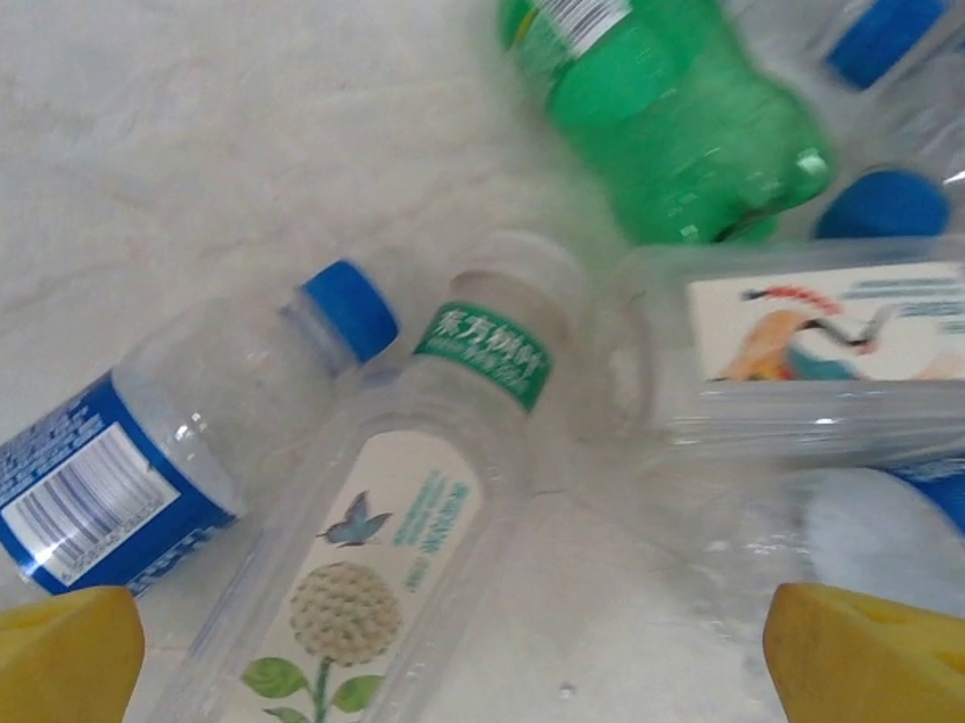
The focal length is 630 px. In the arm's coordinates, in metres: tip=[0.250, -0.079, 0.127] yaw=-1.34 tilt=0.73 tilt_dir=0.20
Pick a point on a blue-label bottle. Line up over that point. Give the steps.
Blue-label bottle: pixel (105, 478)
Where the gripper would land: (444, 599)
Error right in the picture ≈ -0.082 m
Error up in the picture ≈ 0.028 m
Picture right, in the arm's axes = (cos(yaw), sin(yaw)) = (cos(-1.34), sin(-1.34)) = (0.229, -0.973)
Picture up, in the arm's axes = (-sin(yaw), cos(yaw)) = (0.973, 0.229)
Move = error right × picture right + error up × picture up = -0.082 × (0.229, -0.973) + 0.028 × (0.973, 0.229) = (0.008, 0.086) m
Target = tip + move = (0.250, -0.079) + (0.008, 0.086) = (0.258, 0.007) m
Distance to move = √(0.008² + 0.086²) = 0.086 m
Lined up to begin with (within 0.02 m)? 0.086 ≥ 0.02, so no
